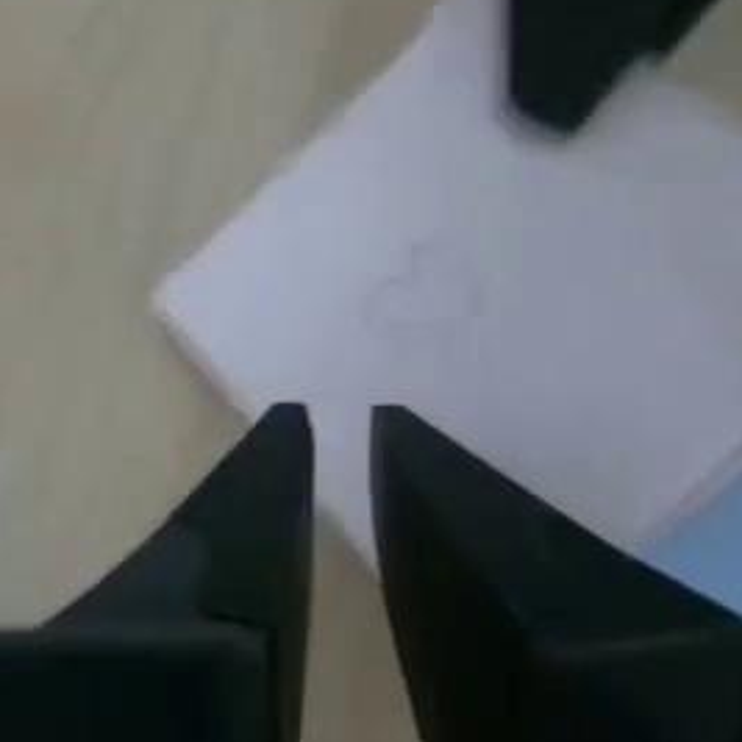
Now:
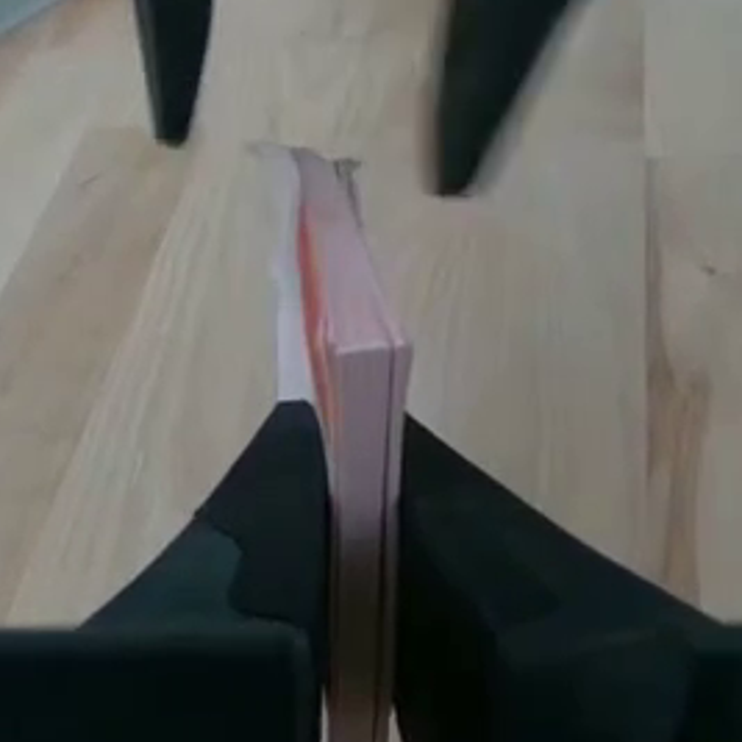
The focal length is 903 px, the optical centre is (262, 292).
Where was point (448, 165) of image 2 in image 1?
moved
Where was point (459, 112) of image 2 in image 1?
moved
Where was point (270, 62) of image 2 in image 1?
out of view
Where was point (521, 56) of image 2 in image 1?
moved
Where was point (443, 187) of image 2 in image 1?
moved
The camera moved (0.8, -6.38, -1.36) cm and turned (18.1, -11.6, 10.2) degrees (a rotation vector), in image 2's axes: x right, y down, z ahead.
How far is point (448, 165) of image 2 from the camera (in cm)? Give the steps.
In image 1: it moved, so can't triangulate
Depth ≈ 12.8 cm
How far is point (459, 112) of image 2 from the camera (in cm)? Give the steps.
In image 1: it moved, so can't triangulate
Depth ≈ 12.5 cm
